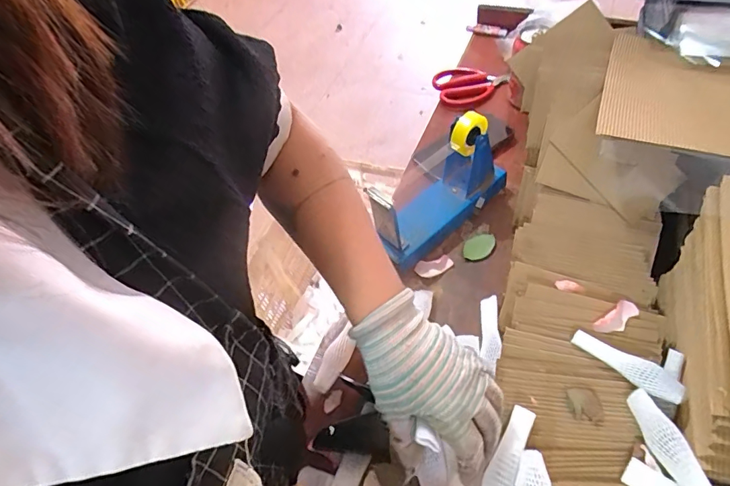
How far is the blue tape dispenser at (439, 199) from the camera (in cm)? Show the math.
Endpoints: (374, 220), (499, 121)
Actual size ≈ 19.8 cm
Size in pixels = sqrt((499 - 374)^2 + (220 - 121)^2) = 159 px
Focal length ≈ 460 px
Distance = focal length * actual size / size in pixels = 460 * 19.8 / 159 = 57.3 cm
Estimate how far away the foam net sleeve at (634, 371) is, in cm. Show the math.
Endpoints: (574, 333), (683, 397)
Actual size ≈ 11.6 cm
Size in pixels = sqrt((683 - 574)^2 + (397 - 333)^2) = 126 px
Distance = focal length * actual size / size in pixels = 460 * 11.6 / 126 = 42.3 cm
